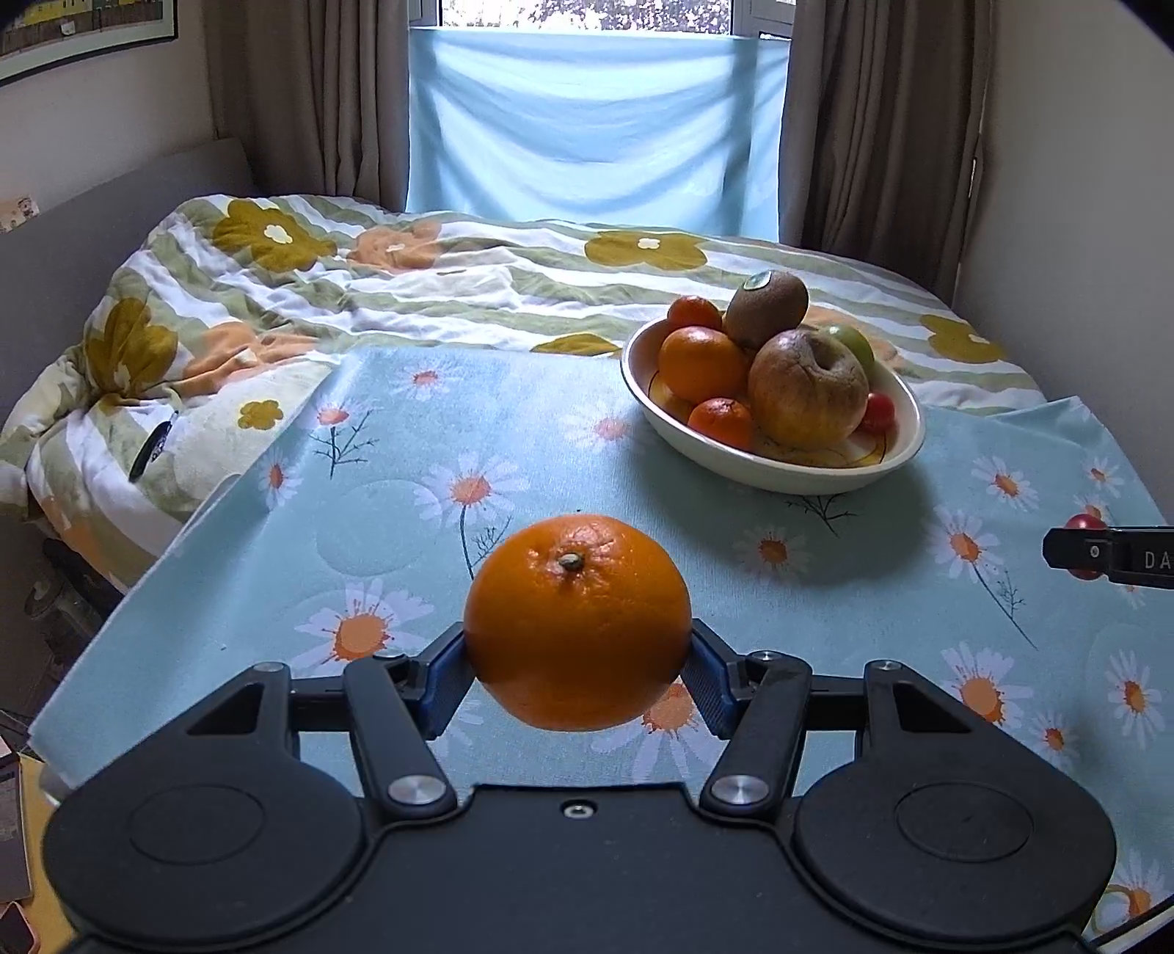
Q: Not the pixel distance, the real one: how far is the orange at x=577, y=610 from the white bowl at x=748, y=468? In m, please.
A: Roughly 0.177 metres
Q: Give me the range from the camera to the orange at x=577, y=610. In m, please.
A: Roughly 0.113 metres
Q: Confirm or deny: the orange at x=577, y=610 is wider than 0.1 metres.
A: No
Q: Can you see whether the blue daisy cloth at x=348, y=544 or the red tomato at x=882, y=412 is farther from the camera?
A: The red tomato
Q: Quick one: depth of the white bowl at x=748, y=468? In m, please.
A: Roughly 0.262 metres
